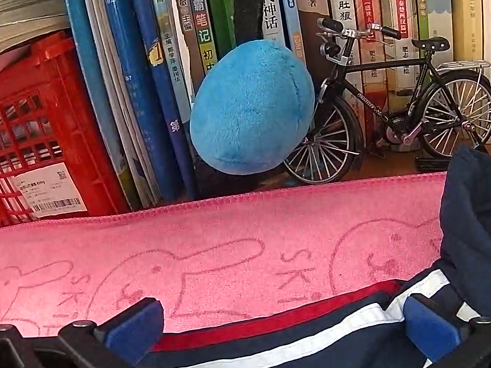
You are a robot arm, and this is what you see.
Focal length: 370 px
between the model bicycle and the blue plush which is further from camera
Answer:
the model bicycle
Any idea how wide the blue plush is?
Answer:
about 0.074 m
